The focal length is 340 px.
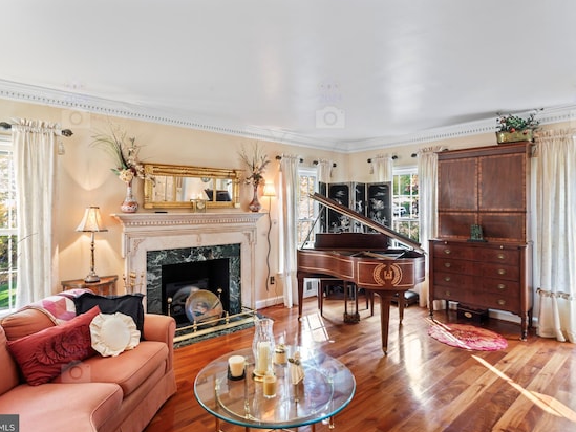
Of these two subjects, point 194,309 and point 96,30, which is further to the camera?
point 194,309

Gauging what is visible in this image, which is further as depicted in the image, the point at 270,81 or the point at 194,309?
the point at 194,309

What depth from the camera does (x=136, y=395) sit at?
2.13 m

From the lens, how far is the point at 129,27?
2.11 meters

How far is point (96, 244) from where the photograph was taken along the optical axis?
3.56 meters

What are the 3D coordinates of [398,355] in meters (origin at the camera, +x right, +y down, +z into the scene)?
(1.11, 1.41, 3.41)

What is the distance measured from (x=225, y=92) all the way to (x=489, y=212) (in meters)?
3.49

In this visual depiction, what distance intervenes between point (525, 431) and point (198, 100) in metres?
3.94

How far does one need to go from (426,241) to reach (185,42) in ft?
13.7

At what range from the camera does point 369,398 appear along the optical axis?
104 inches

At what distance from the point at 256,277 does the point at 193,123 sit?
2336mm

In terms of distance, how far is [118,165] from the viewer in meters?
3.73

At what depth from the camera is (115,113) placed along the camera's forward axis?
3699 millimetres

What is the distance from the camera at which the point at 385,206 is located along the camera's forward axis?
18.2ft

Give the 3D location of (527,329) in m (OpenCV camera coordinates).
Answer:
(2.85, 1.35, 4.06)

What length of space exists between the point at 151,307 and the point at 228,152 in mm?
2231

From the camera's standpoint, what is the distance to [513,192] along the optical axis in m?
4.05

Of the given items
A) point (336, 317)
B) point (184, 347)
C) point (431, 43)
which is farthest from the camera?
point (336, 317)

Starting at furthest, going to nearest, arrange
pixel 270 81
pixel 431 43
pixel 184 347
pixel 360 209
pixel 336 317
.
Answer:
pixel 360 209 → pixel 336 317 → pixel 184 347 → pixel 270 81 → pixel 431 43

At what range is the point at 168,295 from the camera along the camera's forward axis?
4.22 m

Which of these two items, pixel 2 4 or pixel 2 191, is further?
pixel 2 191

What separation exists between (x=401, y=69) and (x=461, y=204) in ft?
7.95

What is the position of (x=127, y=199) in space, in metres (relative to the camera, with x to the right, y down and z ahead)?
(-1.78, -0.18, 3.69)
